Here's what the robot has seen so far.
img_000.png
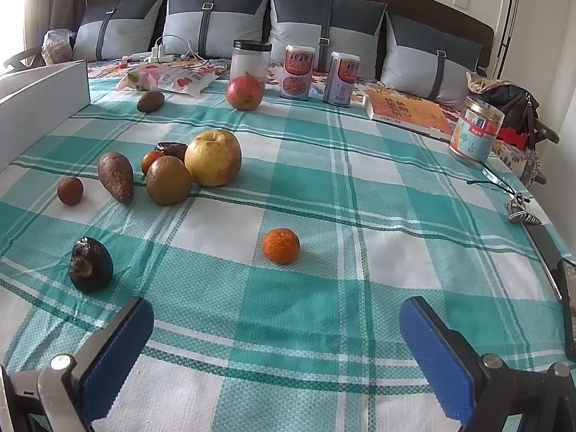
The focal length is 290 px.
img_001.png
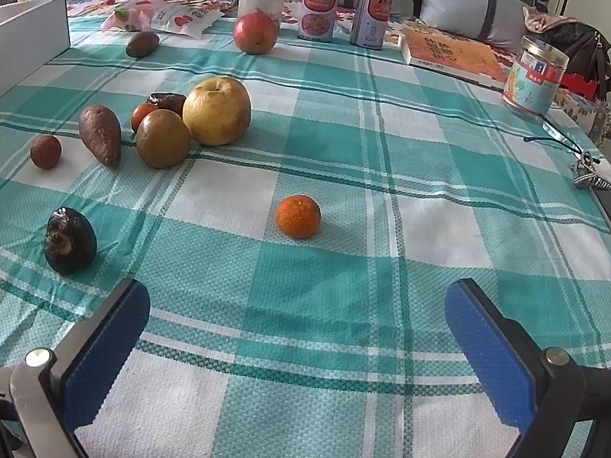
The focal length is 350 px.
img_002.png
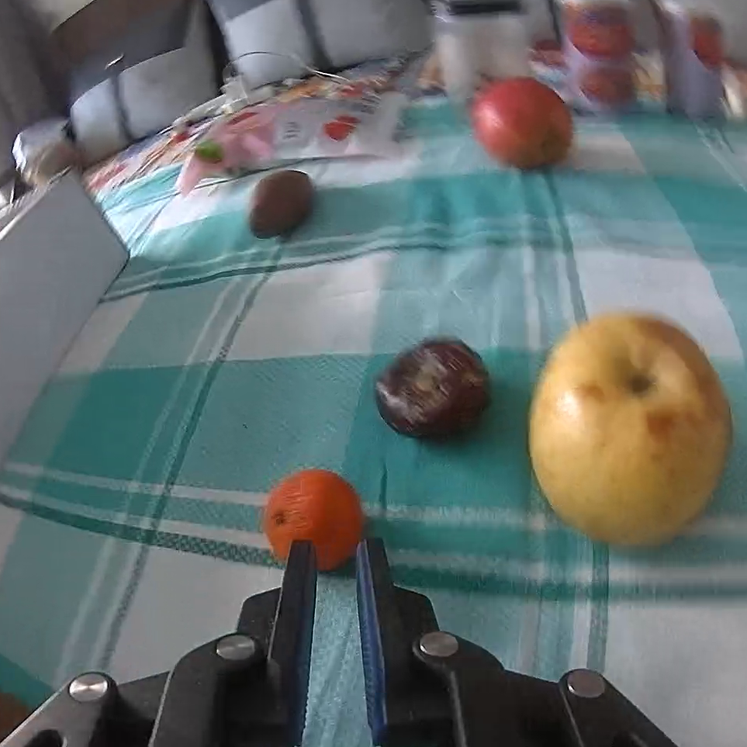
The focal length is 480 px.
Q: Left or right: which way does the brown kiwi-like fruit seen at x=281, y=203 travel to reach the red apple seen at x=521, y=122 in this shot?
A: right
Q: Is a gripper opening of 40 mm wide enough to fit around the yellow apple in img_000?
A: nope
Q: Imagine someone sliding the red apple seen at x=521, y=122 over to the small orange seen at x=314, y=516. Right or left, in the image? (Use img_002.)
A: left
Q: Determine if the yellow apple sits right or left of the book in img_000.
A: left
